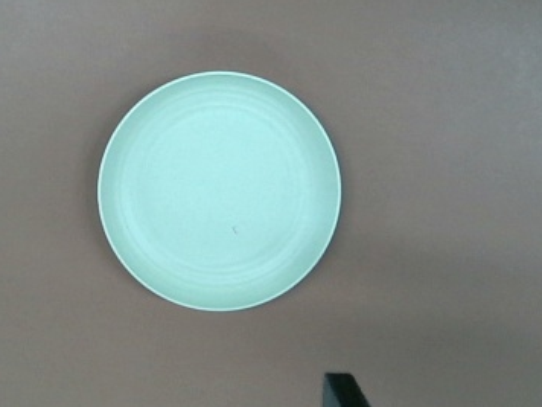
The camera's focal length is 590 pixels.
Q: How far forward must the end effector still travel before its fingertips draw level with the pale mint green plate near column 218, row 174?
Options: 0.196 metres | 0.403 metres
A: 0.403 metres
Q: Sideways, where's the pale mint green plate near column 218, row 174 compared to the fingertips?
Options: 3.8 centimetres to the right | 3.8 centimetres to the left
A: 3.8 centimetres to the right
